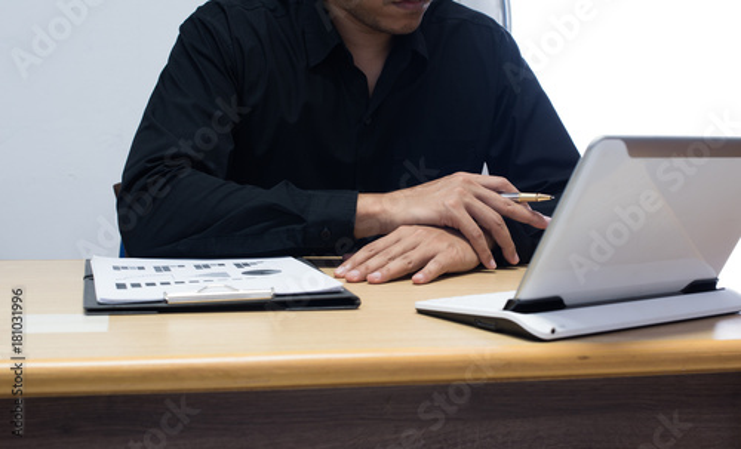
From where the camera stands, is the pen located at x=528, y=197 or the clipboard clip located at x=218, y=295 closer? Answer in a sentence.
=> Of the pen located at x=528, y=197 and the clipboard clip located at x=218, y=295, nearest the camera position is the clipboard clip.
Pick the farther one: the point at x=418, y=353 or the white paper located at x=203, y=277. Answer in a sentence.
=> Comparing the white paper located at x=203, y=277 and the point at x=418, y=353, the more distant object is the white paper located at x=203, y=277.
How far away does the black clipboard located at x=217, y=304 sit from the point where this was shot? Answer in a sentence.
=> The camera sees the black clipboard located at x=217, y=304 at a depth of 87.7cm.
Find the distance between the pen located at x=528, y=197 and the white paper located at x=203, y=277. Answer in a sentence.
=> The estimated distance from the white paper located at x=203, y=277 to the pen located at x=528, y=197 is 34.0cm.
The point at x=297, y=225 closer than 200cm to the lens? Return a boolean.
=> true
